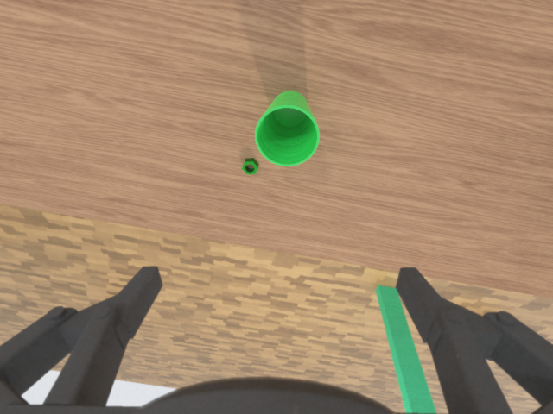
How do I reposition the tool tip sideways and up or down so it's aimed at pixel 419,46?
A) right: 17.7 centimetres, down: 10.3 centimetres
B) left: 17.7 centimetres, down: 10.3 centimetres
C) right: 17.7 centimetres, up: 10.3 centimetres
D) left: 17.7 centimetres, up: 10.3 centimetres
-> C
From the tips of the fingers, how far is it to the nut located at 251,162?
A) 172.2 centimetres
B) 374.3 centimetres
C) 79.2 centimetres
D) 36.4 centimetres
-> D
Along the approach vector, what's the offset from the TCP to the cup located at 288,130?
A) 33.5 centimetres
B) 8.1 centimetres
C) 68.1 centimetres
D) 16.5 centimetres
-> A
